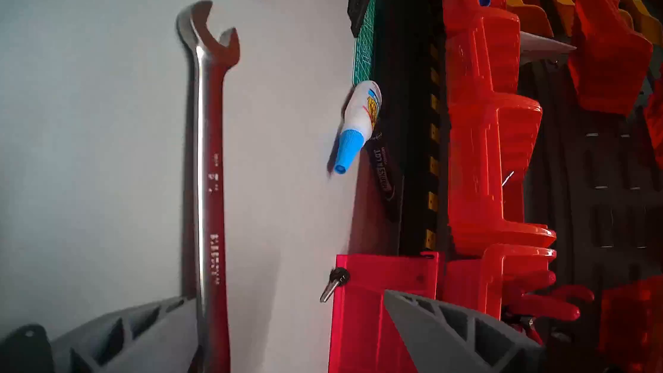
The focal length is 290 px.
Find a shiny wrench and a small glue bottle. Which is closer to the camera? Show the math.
Shiny wrench: pixel (207, 212), depth ≈ 10.7 cm
Small glue bottle: pixel (360, 121), depth ≈ 22.6 cm
Depths: 10.7 < 22.6
Closer: shiny wrench
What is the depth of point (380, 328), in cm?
21.2
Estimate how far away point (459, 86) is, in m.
0.232
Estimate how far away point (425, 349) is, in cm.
8.4
